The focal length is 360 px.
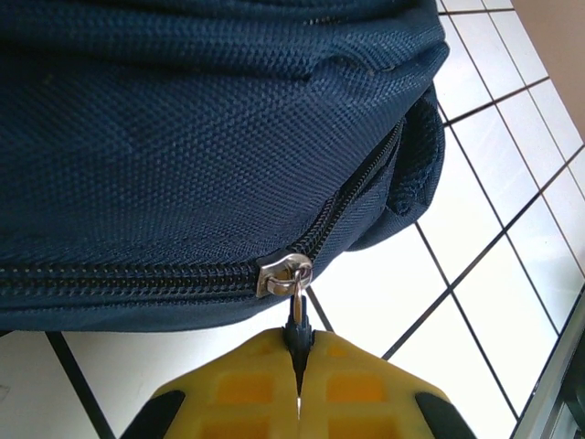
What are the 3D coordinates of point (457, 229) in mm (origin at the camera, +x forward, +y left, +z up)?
(262, -121, -5)

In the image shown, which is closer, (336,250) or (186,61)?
(186,61)

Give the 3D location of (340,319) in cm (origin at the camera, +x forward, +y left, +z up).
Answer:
(18.5, -2.5, -5.0)

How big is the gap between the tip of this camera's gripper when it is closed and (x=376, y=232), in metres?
0.050

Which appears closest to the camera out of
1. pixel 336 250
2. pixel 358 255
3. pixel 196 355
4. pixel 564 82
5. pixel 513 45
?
pixel 336 250

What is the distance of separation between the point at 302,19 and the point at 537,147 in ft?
1.380

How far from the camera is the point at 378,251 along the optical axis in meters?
0.213

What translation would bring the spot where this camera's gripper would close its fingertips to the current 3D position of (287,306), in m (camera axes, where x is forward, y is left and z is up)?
(0.077, 0.003, -0.006)

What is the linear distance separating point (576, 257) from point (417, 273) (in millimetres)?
248

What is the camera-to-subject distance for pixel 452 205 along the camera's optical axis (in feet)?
0.876

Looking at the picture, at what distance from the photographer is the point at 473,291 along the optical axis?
0.252 metres

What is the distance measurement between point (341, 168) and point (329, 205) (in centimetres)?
1.1

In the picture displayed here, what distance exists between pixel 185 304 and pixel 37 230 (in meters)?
0.030

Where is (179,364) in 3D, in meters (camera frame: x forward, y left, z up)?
(0.139, 0.043, -0.055)

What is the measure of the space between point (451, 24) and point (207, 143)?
15.16 inches

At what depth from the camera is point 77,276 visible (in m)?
0.066

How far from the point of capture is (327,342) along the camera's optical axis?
8.5cm

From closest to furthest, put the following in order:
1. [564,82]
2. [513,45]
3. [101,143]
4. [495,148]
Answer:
1. [101,143]
2. [495,148]
3. [513,45]
4. [564,82]

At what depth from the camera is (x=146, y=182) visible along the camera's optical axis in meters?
0.061

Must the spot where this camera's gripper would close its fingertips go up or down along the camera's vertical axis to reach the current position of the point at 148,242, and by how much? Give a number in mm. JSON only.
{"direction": "up", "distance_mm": 30}

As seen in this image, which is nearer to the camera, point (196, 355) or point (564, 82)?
point (196, 355)

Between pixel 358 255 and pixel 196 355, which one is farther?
pixel 358 255

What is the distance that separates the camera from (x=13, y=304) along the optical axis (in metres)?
0.060

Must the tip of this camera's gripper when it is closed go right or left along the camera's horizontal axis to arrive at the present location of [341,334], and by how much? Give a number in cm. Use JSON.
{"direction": "right", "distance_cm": 2.4}

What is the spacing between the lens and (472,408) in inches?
8.62

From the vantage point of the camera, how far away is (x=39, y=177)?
2.17 inches

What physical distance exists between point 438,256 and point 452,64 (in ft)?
0.649
